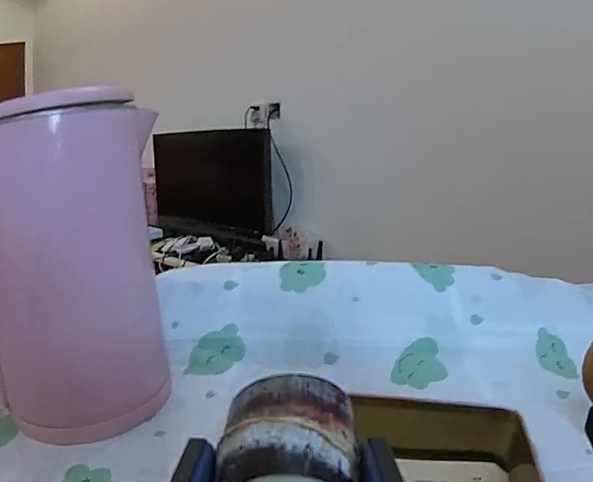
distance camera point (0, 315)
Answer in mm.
Roughly 245 millimetres.
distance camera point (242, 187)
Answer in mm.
Roughly 1884 millimetres.
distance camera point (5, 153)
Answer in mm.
Roughly 227 millimetres.
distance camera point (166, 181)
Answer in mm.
Roughly 2213 millimetres.
